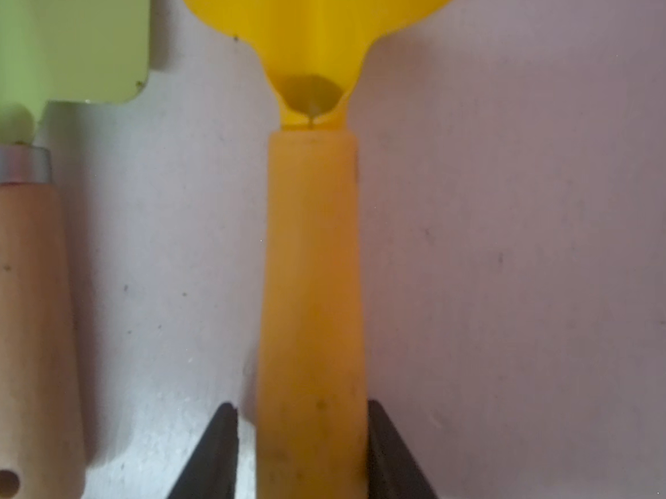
[INFO] remaining gripper advance to the wooden handle at (7,219) (cm): 1.5
[INFO] the shovel at (26,21) left or right of hand: left
[INFO] the shovel at (26,21) depth along approach from fingertips (cm): 3.8
